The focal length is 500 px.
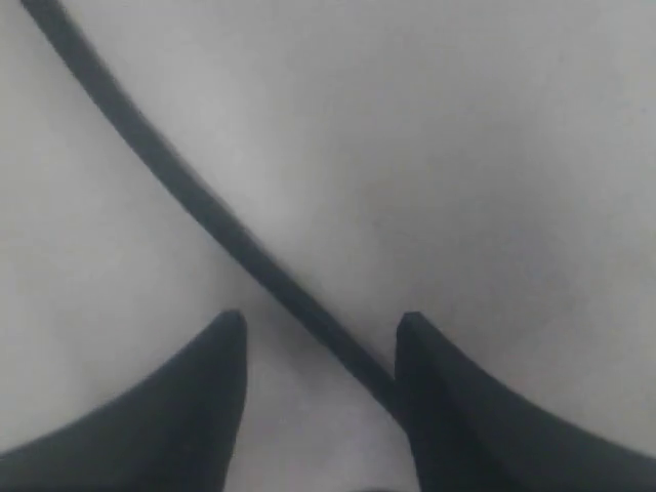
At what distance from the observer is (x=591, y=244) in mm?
132

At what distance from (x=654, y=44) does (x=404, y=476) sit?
130 millimetres

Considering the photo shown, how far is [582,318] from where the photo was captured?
13.4cm

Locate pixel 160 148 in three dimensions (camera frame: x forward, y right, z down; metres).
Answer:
(0.136, -0.044, -0.020)

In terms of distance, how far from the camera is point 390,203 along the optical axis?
0.134 meters

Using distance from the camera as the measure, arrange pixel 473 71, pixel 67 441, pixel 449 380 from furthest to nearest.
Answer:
pixel 473 71
pixel 449 380
pixel 67 441

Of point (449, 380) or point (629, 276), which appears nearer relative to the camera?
point (449, 380)

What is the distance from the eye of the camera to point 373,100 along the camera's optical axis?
0.132m

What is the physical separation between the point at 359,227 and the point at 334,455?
0.064 metres

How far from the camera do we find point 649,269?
5.21 inches

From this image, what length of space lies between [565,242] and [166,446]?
0.362 ft

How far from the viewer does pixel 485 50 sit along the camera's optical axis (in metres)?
0.130

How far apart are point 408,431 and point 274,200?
0.215 ft

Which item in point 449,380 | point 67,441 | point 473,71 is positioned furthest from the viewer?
point 473,71

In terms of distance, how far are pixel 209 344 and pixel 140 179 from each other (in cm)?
6.1

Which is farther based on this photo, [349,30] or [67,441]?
[349,30]

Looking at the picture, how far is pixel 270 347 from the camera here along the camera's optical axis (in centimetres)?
14.0

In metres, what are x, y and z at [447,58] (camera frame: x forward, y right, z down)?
(0.131, 0.031, -0.042)

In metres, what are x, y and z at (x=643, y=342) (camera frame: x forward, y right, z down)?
(0.134, 0.083, 0.031)

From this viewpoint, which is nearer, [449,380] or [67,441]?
[67,441]

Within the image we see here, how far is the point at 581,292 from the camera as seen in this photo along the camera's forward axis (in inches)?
5.26

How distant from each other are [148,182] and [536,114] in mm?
104

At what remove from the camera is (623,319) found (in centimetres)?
13.4
